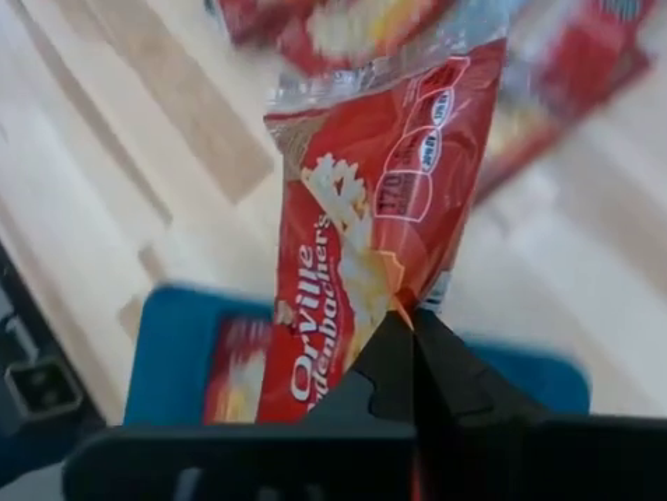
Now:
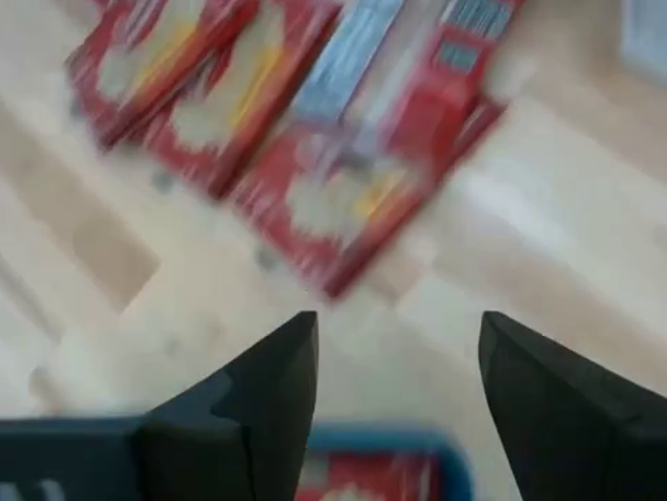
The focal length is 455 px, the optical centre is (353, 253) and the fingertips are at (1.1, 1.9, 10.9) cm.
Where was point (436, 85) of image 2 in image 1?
[597, 26]
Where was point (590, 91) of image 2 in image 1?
out of view
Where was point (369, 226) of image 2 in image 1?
[502, 156]
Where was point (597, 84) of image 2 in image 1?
out of view
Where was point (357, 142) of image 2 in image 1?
[506, 73]
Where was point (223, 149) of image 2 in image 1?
[361, 60]
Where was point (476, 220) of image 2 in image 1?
[602, 166]
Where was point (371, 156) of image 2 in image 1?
[517, 88]
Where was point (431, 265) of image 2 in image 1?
[551, 202]
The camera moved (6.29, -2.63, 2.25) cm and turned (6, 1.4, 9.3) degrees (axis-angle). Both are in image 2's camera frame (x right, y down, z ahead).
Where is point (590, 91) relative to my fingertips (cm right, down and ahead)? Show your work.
In image 1: out of view, so can't triangulate
Depth ≈ 24.0 cm
Right of the camera = (x - centre x) × depth / focal length = (590 - 353) × 24.0 / 455 = 12.5 cm
Down from the camera = (y - centre y) × depth / focal length = (91 - 253) × 24.0 / 455 = -8.5 cm
From the fingertips = (right, down, depth) - fingertips = (12.5, -8.5, 24.0) - (1.1, 1.9, 10.9) = (11.4, -10.4, 13.1) cm
If I closed now, would that point be between the fingertips? no
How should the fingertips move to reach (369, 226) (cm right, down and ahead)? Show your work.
In image 1: (502, 156)
Lens distortion: small
Without the rotation = (502, 156) rotated by (-6, -1.4, -9.3) degrees = (474, 184)
Shift in x = 474 - 369 = 105 px
Pixels from centre = 474 - 353 = 121 px
Depth = (focal length × move right - pixels from centre × move ahead) / shift = (455 × 6.29 - 121 × 2.25) / 105 = (2861.95 - 272.25) / 105 = 2589.7 / 105 = 24.7 cm
Right of the camera = (x - centre x) × depth / focal length = (369 - 353) × 24.7 / 455 = 0.9 cm
Down from the camera = (y - centre y) × depth / focal length = (226 - 253) × 24.7 / 455 = -1.5 cm
From the fingertips = (right, down, depth) - fingertips = (0.9, -1.5, 24.7) - (1.1, 1.9, 10.9) = (-0.2, -3.4, 13.8) cm
If I closed now, would that point be between the fingertips? no
